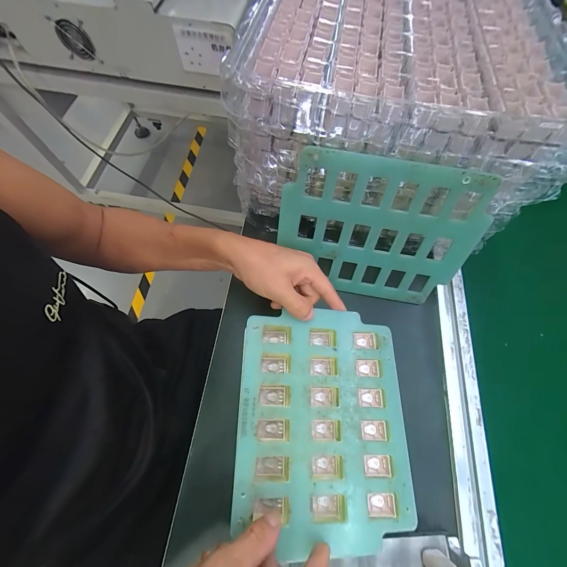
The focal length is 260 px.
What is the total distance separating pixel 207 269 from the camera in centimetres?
33.5

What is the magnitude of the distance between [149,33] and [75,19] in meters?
0.16

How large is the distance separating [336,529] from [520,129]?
1.313ft

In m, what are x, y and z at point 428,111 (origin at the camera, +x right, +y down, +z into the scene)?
(0.133, -0.157, 0.240)

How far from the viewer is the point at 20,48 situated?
613 mm

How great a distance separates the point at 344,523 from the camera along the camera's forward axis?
240 millimetres

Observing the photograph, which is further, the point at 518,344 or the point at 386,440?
the point at 518,344

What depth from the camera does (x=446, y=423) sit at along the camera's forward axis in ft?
1.02

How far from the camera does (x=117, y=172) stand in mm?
818

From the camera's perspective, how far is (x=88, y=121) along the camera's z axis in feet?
4.76

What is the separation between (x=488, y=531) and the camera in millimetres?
273

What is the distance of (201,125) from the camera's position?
1.43 m

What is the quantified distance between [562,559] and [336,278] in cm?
102.5

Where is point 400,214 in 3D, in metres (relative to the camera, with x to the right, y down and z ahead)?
(0.130, -0.076, 0.289)

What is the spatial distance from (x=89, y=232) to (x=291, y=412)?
309 millimetres

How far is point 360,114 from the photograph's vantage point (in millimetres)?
248

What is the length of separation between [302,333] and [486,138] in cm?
26.5

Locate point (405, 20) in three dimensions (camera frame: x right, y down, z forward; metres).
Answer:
(0.144, -0.310, 0.309)

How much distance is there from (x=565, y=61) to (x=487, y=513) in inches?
19.13

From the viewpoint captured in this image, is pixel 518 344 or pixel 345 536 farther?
pixel 518 344

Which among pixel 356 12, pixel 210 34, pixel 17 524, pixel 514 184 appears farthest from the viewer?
pixel 210 34

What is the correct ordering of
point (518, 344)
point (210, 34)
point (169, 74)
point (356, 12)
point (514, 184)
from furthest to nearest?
point (518, 344) > point (169, 74) > point (210, 34) > point (356, 12) > point (514, 184)

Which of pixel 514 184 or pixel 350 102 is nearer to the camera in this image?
pixel 350 102
